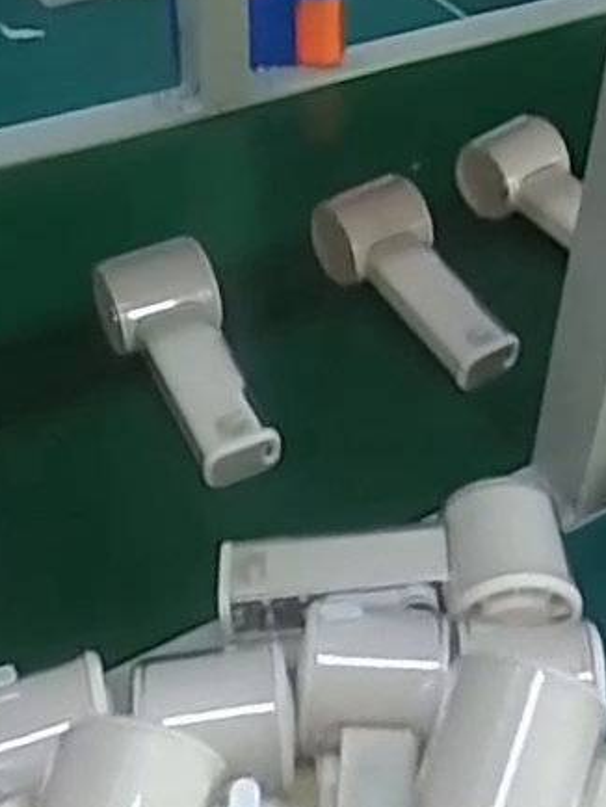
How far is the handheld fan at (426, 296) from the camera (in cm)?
66.9
